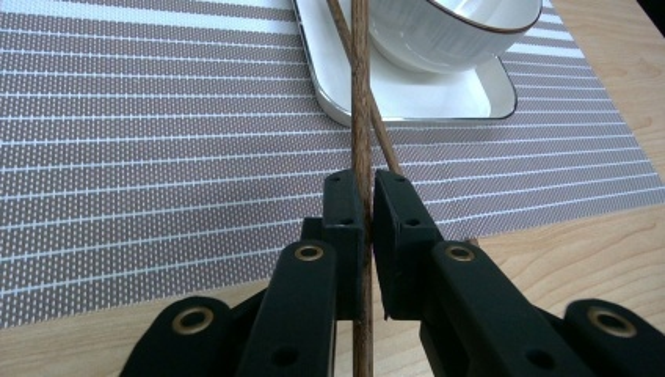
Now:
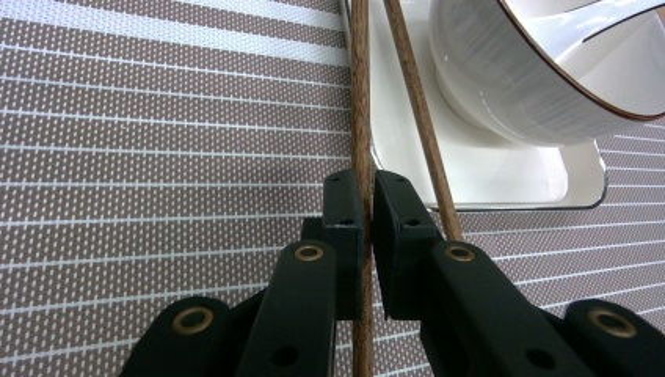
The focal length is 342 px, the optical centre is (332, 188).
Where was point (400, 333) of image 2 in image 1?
hidden
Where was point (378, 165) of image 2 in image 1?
[327, 98]
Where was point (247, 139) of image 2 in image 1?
[225, 86]
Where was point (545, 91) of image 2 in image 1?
[427, 17]
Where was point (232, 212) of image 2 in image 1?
[220, 133]
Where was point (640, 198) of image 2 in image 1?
[559, 117]
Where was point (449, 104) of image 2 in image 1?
[382, 54]
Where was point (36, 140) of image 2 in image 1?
[81, 93]
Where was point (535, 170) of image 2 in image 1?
[460, 97]
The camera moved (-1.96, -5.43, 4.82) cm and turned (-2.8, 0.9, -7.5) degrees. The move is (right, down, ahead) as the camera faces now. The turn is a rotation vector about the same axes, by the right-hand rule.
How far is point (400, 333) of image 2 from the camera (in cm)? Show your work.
In image 1: hidden, so can't triangulate
Estimated depth ≈ 13.5 cm
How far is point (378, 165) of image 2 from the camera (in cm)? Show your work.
In image 1: (327, 98)
Lens distortion: small
With the camera's turn undone = (327, 98) rotated by (2.8, -0.9, 7.5) degrees = (335, 80)
Disparity in y = 80 − 165 = -85 px
Pixels from centre = 80 − 188 = -108 px
Depth = (focal length × move down − pixels from centre × move ahead) ÷ disparity = (342 × (-5.43) − (-108) × 4.82) ÷ (-85) = (-1857.06 − (-520.56)) ÷ (-85) = -1336.5 ÷ (-85) = 15.7 cm
